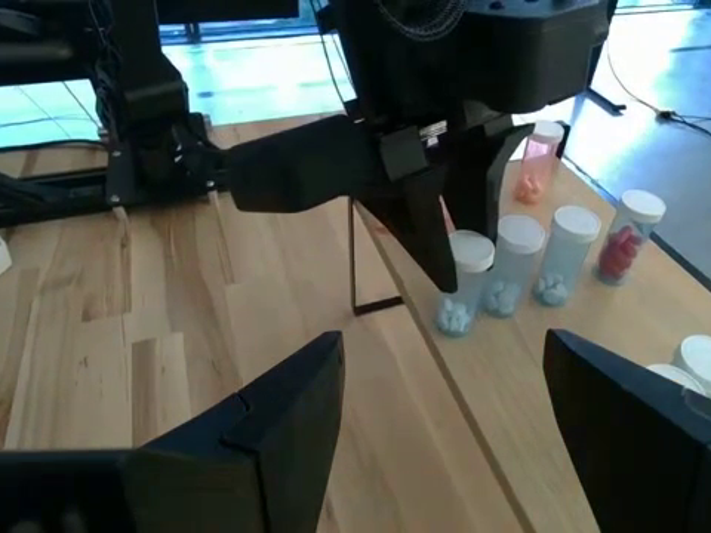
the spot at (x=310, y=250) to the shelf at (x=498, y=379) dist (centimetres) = 34.1
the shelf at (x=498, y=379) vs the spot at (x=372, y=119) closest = spot at (x=372, y=119)
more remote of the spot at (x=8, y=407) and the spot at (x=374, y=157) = spot at (x=8, y=407)
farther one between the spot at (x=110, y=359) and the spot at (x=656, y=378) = spot at (x=110, y=359)
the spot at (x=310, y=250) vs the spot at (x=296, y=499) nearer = spot at (x=296, y=499)
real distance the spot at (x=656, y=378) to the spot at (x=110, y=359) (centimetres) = 47.0
